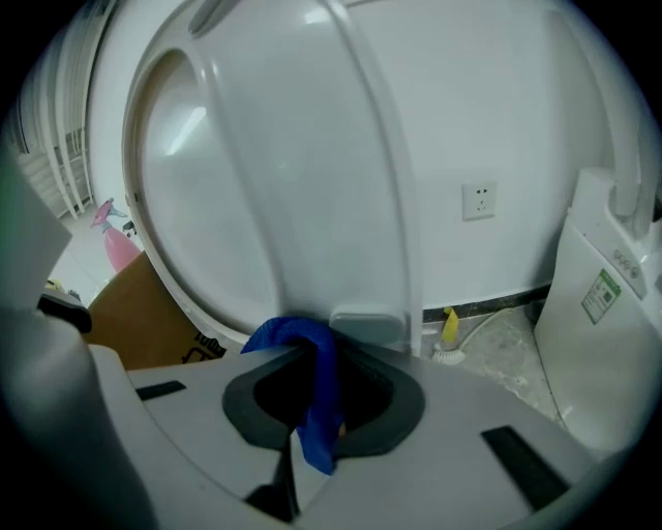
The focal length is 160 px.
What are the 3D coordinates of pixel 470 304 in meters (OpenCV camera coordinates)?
(0.512, 0.144, 0.443)

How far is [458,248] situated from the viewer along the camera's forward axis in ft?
1.13

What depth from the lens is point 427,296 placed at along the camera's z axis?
0.48 metres

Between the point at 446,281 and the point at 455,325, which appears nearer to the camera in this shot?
the point at 446,281

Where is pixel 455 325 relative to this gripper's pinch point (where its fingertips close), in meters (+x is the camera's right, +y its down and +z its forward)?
(0.484, 0.176, 0.366)

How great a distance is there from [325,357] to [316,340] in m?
0.01

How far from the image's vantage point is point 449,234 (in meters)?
0.33

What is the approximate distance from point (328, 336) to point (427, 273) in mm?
439

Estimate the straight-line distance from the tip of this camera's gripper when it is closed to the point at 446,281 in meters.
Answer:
0.48

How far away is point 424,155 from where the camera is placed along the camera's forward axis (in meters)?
0.24

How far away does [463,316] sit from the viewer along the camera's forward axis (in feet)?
1.57

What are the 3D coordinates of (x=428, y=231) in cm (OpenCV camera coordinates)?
(24.5, -8.4, 34.2)

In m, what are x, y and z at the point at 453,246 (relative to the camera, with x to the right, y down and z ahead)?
(0.327, -0.049, 0.345)

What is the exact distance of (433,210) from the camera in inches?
12.12

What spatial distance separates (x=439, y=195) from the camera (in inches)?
11.15

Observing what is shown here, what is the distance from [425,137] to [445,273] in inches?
14.41

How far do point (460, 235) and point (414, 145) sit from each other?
0.24 metres

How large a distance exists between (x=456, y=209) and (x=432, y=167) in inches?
4.54

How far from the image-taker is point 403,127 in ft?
0.72

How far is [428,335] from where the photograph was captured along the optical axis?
50.6 cm

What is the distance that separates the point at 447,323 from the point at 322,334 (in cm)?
62.8
